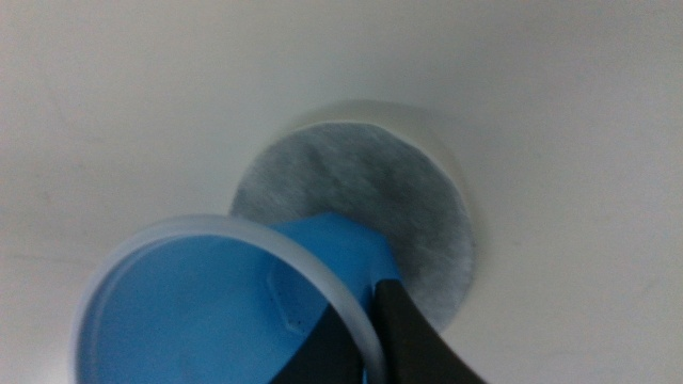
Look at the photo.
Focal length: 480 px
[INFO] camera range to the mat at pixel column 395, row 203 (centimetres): 16.0
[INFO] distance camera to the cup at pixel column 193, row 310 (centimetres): 16.3
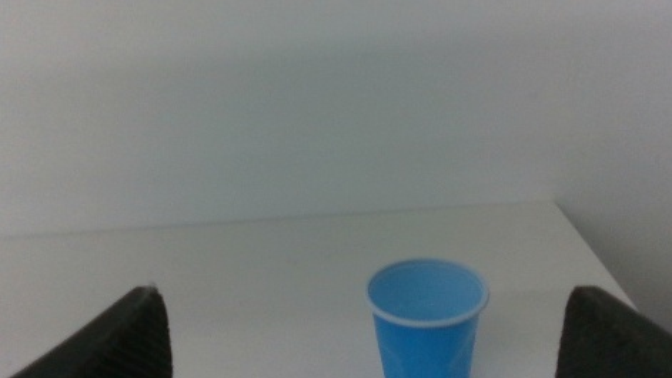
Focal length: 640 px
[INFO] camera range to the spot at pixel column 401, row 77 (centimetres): 61.7
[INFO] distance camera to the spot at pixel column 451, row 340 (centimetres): 35.4
